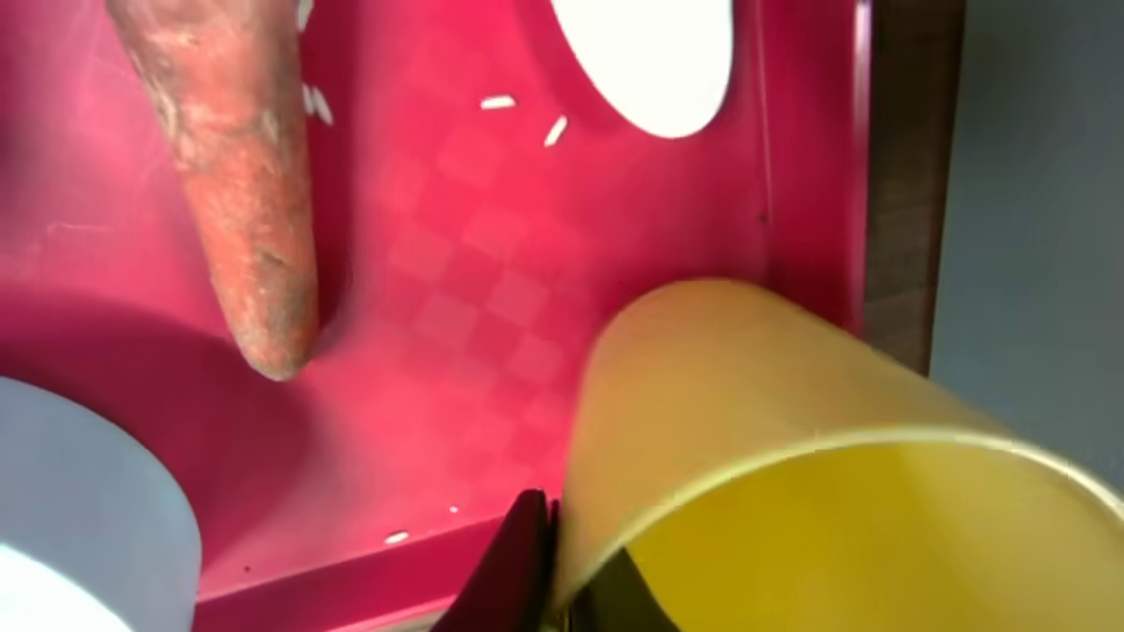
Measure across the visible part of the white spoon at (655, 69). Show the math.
Real span ≈ 2.8 cm
Opposite edges: (583, 69), (729, 69)
Span in pixels = 729 − 583 = 146 px
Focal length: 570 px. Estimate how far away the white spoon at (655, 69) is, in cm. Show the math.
Depth = focal length × real span ÷ span in pixels = 570 × 2.8 ÷ 146 = 10.9 cm
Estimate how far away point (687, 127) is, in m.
0.112
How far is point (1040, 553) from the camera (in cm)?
8.7
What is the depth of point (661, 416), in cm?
7.9
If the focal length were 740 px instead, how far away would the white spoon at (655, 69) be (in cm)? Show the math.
Depth = focal length × real span ÷ span in pixels = 740 × 2.8 ÷ 146 = 14.2 cm
